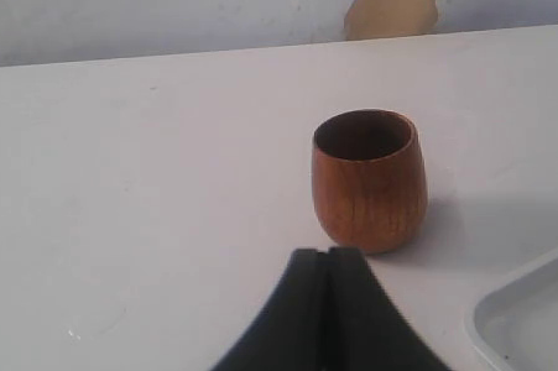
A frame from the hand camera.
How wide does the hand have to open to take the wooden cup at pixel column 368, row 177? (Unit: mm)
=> 72 millimetres
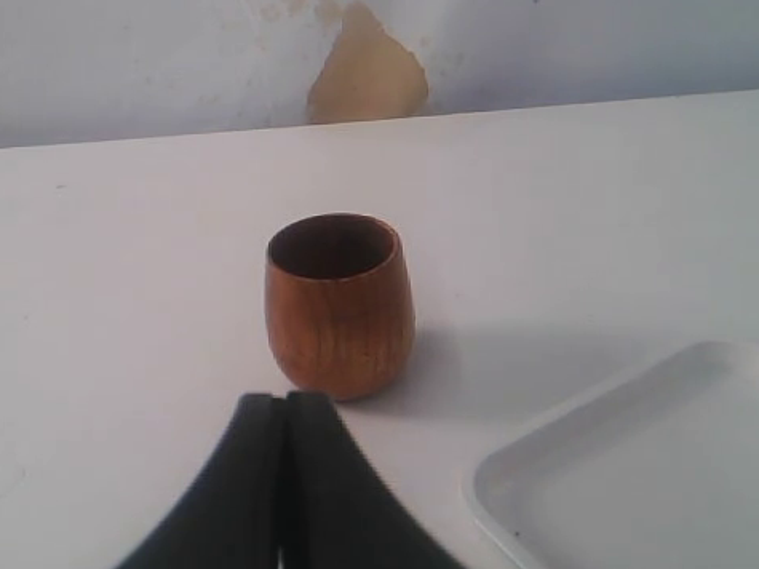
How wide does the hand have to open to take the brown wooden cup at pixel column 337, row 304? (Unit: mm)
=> 71 millimetres
